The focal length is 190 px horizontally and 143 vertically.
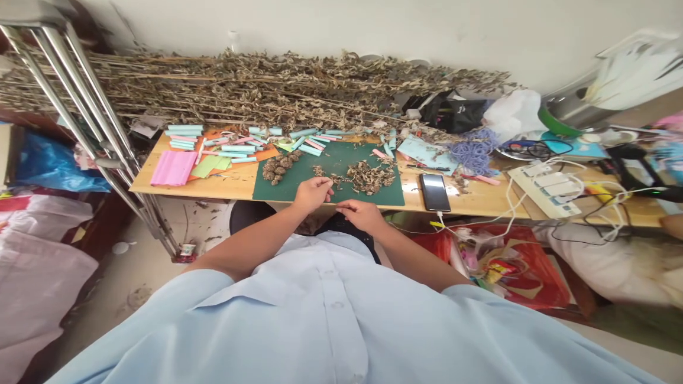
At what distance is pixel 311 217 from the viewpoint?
1.207 meters

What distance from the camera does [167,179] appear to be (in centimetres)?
44.1

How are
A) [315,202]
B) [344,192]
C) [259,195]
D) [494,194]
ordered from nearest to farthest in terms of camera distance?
[315,202] → [259,195] → [344,192] → [494,194]

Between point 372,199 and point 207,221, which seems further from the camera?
point 207,221

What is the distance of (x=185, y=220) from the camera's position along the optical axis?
1.007m

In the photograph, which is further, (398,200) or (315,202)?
(398,200)

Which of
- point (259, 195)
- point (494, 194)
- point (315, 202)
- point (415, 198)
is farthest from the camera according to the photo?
point (494, 194)

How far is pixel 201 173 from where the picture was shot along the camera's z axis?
48.8 centimetres

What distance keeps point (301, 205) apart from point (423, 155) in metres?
0.481

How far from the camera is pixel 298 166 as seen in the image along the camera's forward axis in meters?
0.566

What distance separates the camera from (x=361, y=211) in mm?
479

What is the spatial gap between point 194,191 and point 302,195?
1.036 feet

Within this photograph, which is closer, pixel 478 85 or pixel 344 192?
pixel 344 192

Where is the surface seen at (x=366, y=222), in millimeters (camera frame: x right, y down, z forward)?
(57, 99, 472)

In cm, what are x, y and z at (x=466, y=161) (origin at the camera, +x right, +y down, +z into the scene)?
(39.4, -13.0, 69.2)

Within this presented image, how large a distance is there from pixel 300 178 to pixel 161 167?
0.398m

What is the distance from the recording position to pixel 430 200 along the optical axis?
24.58 inches

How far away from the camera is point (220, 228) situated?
1.034 m

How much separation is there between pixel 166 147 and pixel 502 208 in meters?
1.092

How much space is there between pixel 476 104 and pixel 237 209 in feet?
2.977

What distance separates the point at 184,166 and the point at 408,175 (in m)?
0.676

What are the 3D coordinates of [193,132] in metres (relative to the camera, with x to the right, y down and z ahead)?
(-0.460, -0.248, 0.519)

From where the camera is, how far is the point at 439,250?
0.880 m
